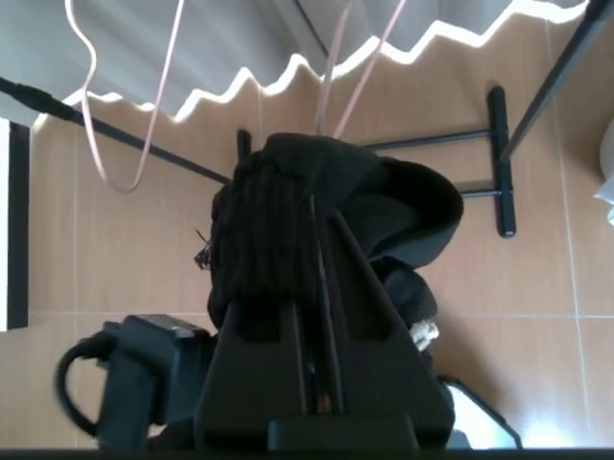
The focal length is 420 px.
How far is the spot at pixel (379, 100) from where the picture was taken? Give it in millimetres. 1296 millimetres.
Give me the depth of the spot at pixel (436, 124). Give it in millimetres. 1242 millimetres.
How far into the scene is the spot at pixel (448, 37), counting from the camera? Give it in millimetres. 1247 millimetres.
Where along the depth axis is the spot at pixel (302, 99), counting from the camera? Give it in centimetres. 136.8 centimetres.
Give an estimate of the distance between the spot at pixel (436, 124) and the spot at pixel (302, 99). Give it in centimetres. 42.4 centimetres.
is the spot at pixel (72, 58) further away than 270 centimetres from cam No.
